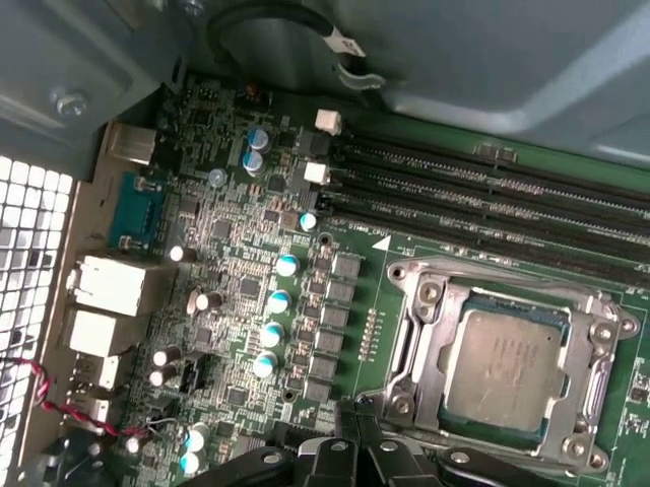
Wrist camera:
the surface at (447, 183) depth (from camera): 6 in
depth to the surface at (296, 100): 7 in
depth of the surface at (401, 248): 6 in
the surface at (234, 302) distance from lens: 7 in
